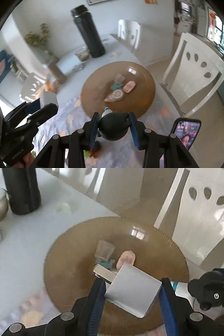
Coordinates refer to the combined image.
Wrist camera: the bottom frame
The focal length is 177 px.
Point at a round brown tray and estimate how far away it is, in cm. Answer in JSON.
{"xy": [72, 264], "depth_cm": 34.8}
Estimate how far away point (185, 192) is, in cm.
68.7
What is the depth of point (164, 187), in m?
2.512
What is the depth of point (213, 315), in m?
0.319
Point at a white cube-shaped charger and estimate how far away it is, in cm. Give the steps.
Location: (132, 292)
Edges: (114, 279), (153, 301)
Size in the image = √((153 - 114)² + (301 - 279)²) = 45 px
Physical size ≈ 2.9 cm
Depth = focal length · physical size / size in the image = 177 · 2.9 / 45 = 11.4 cm
